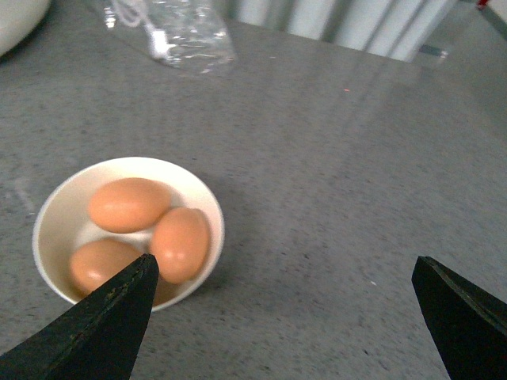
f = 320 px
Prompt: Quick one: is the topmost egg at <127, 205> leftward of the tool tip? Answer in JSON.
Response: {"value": true}

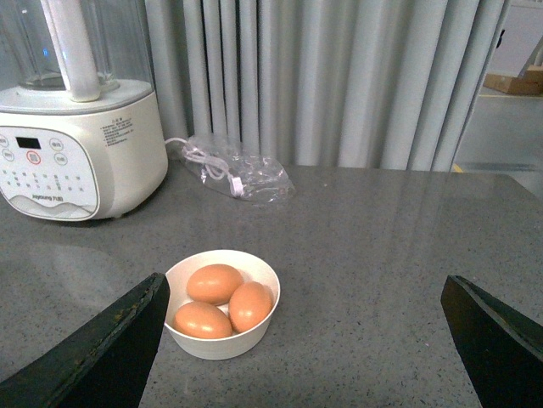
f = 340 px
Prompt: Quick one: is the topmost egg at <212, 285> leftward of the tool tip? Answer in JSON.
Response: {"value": true}

